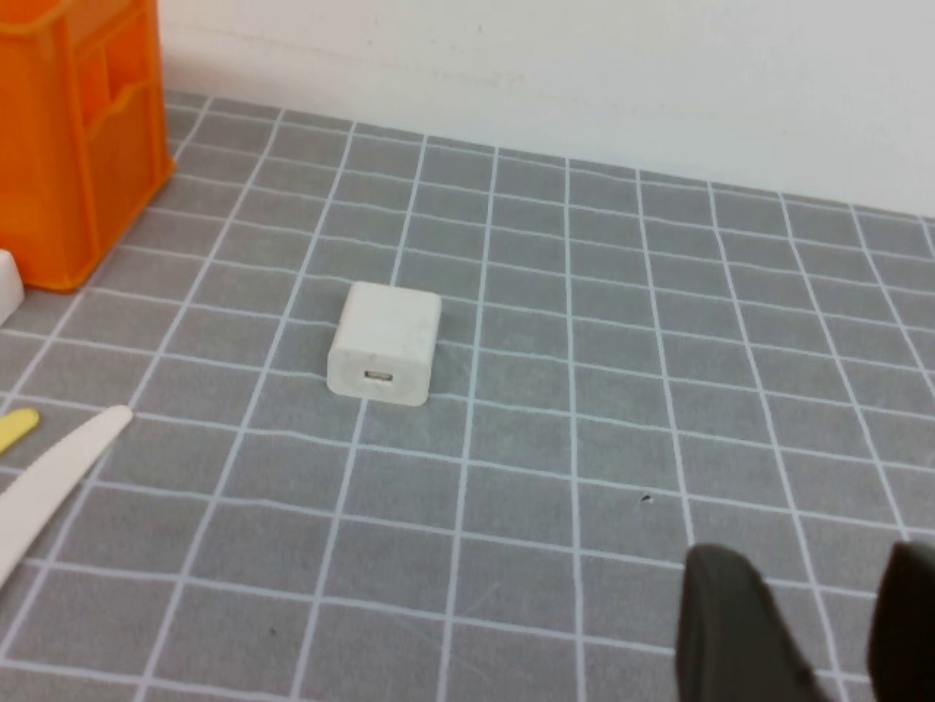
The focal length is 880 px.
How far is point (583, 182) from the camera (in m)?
0.571
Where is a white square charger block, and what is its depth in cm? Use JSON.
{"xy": [384, 344], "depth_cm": 39.0}
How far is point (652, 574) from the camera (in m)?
0.352
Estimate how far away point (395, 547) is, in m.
0.346
